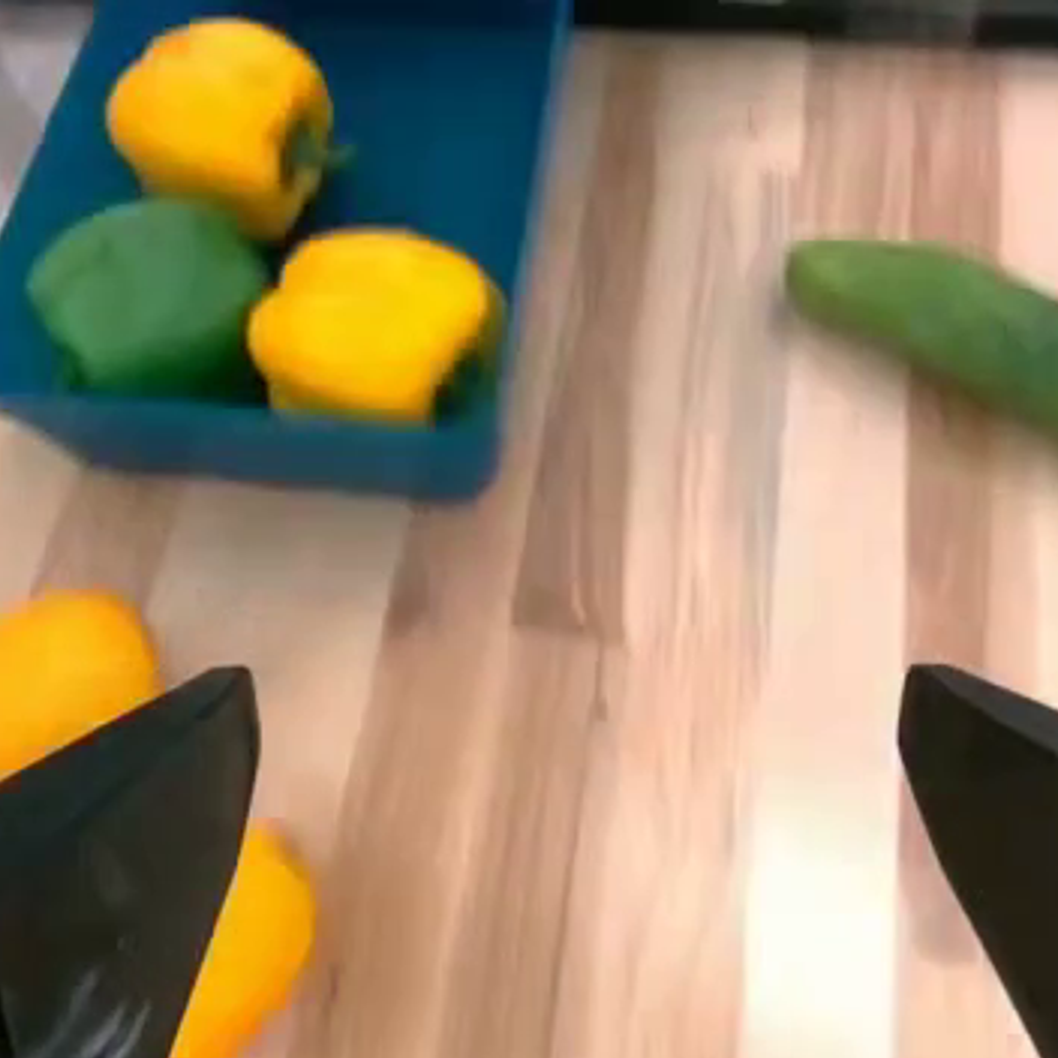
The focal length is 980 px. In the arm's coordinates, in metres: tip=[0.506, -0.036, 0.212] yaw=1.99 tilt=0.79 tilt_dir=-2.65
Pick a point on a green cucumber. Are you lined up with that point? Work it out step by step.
Green cucumber: at (1035, 356)
Going straight down, the gripper lands at: (572, 887)
Gap right in the image: about 0.159 m
Gap up in the image: about 0.165 m
Image right, in the arm's axes = (cos(yaw), sin(yaw)) = (cos(1.99), sin(1.99)) = (-0.407, 0.913)
Image up, in the arm's axes = (-sin(yaw), cos(yaw)) = (-0.913, -0.407)
Move = gap right * image right + gap up * image up = 0.159 * (-0.407, 0.913) + 0.165 * (-0.913, -0.407) = (-0.215, 0.078) m
New position = tip + move = (0.506, -0.036) + (-0.215, 0.078) = (0.291, 0.042) m
Distance to move = sqrt((-0.215)^2 + 0.078^2) = 0.229 m
Lined up (within 0.02 m)? 0.229 >= 0.02, so no
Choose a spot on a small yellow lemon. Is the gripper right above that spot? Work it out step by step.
Small yellow lemon: at (46, 674)
Going straight down, the gripper lands at: (572, 887)
Gap right in the image: about -0.155 m
Gap up in the image: about 0.056 m
Image right, in the arm's axes = (cos(yaw), sin(yaw)) = (cos(1.99), sin(1.99)) = (-0.407, 0.913)
Image up, in the arm's axes = (-sin(yaw), cos(yaw)) = (-0.913, -0.407)
Move = gap right * image right + gap up * image up = -0.155 * (-0.407, 0.913) + 0.056 * (-0.913, -0.407) = (0.012, -0.164) m
New position = tip + move = (0.506, -0.036) + (0.012, -0.164) = (0.518, -0.200) m
Distance to move = sqrt(0.012^2 + (-0.164)^2) = 0.164 m
Lined up (within 0.02 m)? 0.164 >= 0.02, so no
